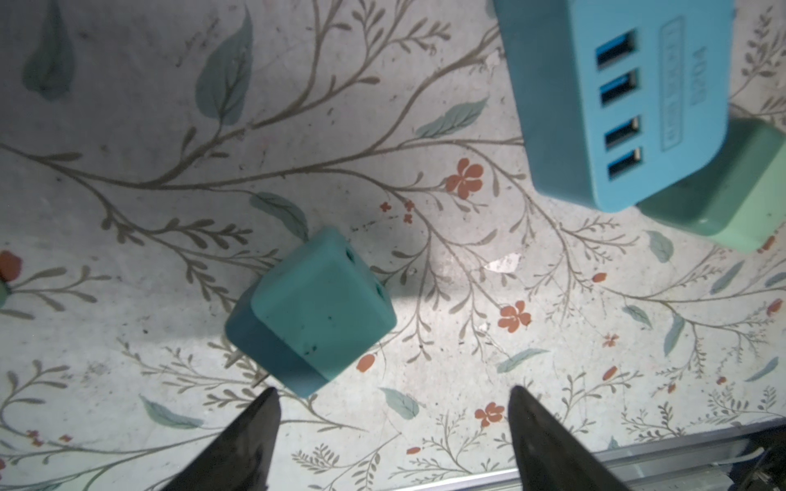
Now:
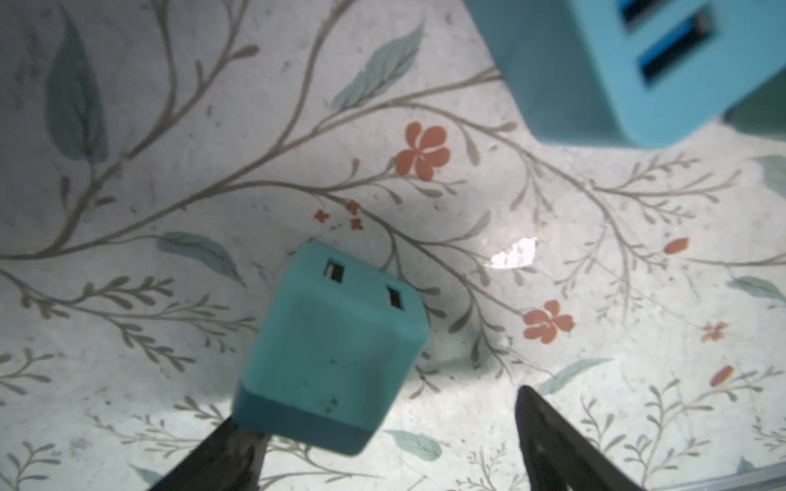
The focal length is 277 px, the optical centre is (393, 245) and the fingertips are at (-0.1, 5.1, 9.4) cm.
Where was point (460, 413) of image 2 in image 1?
[440, 379]
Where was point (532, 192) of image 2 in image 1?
[525, 223]
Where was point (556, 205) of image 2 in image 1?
[537, 234]
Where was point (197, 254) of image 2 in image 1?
[280, 214]
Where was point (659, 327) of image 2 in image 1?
[581, 332]
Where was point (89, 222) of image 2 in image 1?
[199, 169]
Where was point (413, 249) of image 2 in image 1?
[441, 245]
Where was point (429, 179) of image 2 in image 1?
[464, 198]
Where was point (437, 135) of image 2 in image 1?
[477, 170]
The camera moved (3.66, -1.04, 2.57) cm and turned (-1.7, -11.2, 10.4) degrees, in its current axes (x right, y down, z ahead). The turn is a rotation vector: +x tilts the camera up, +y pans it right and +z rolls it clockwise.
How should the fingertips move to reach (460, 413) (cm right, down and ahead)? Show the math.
Same point in image 1: (440, 379)
Lens distortion: small
With the camera's turn undone = (440, 379) rotated by (1.7, 11.2, -10.4) degrees = (522, 361)
Disparity in x = 522 − 460 = 62 px
Pixels from centre = 522 − 393 = 129 px
Depth = (focal length × move right − pixels from centre × move ahead) / disparity = (277 × 3.66 − 129 × 2.57) / 62 = (1013.82 − 331.53) / 62 = 682.29 / 62 = 11.0 cm
Right of the camera ≈ 2.6 cm
Down from the camera ≈ 6.3 cm
Offset = (right, down, depth) − fingertips = (2.6, 6.3, 11.0) − (-0.1, 5.1, 9.4) = (2.7, 1.2, 1.6) cm
Would closing now pinch that exact spot? maybe
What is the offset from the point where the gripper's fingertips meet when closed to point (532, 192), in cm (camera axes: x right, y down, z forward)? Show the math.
Same point in image 1: (525, 223)
Lens distortion: small
With the camera's turn undone = (525, 223) rotated by (1.7, 11.2, -10.4) degrees = (592, 180)
Disparity in x = 592 − 532 = 60 px
Pixels from centre = 592 − 393 = 199 px
Depth = (focal length × move right − pixels from centre × move ahead) / disparity = (277 × 3.66 − 199 × 2.57) / 60 = (1013.82 − 511.43) / 60 = 502.39 / 60 = 8.4 cm
Right of the camera = (x − centre x) × depth / focal length = (532 − 393) × 8.4 / 277 = 4.2 cm
Down from the camera = (y − centre y) × depth / focal length = (192 − 245) × 8.4 / 277 = -1.6 cm
Offset = (right, down, depth) − fingertips = (4.2, -1.6, 8.4) − (-0.1, 5.1, 9.4) = (4.3, -6.7, -1.0) cm
Would closing now pinch that exact spot? no
